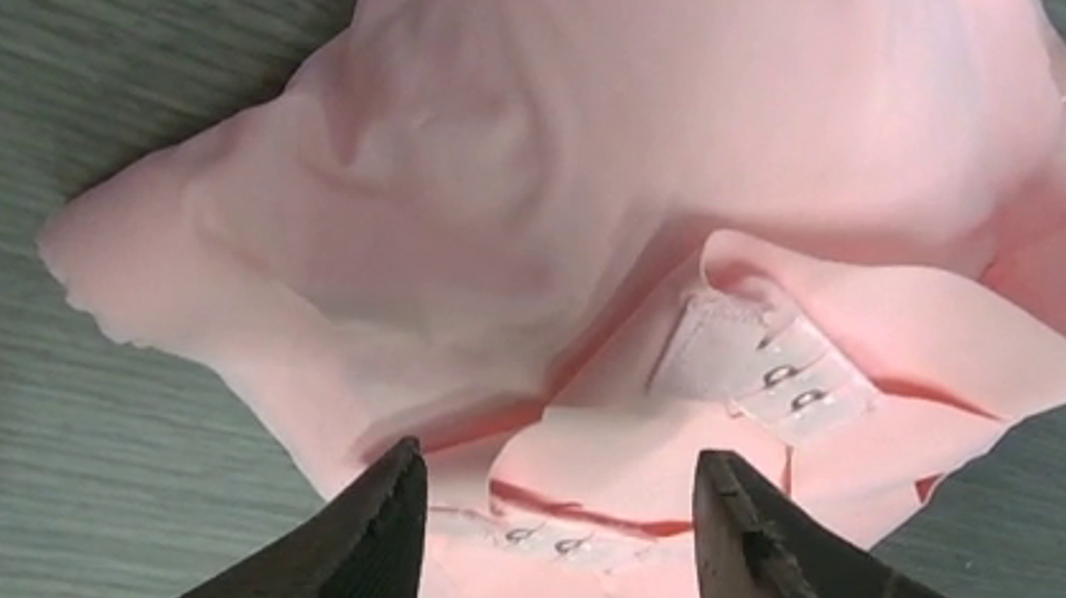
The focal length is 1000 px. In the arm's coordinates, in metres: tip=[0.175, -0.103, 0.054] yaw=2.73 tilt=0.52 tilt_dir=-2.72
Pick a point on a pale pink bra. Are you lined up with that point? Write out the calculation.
Pale pink bra: pixel (698, 148)
Going straight down, the gripper lands at: (543, 422)
Offset right in the image: about 0.022 m
Offset up in the image: about 0.045 m
Image right, in the arm's axes = (cos(yaw), sin(yaw)) = (cos(2.73), sin(2.73)) = (-0.916, 0.400)
Image up, in the arm's axes = (-sin(yaw), cos(yaw)) = (-0.400, -0.916)
Move = offset right * image right + offset up * image up = 0.022 * (-0.916, 0.400) + 0.045 * (-0.400, -0.916) = (-0.038, -0.032) m
Target = tip + move = (0.175, -0.103) + (-0.038, -0.032) = (0.137, -0.135) m
Distance to move = sqrt((-0.038)^2 + (-0.032)^2) = 0.050 m
Lined up (within 0.02 m)? 0.050 >= 0.02, so no
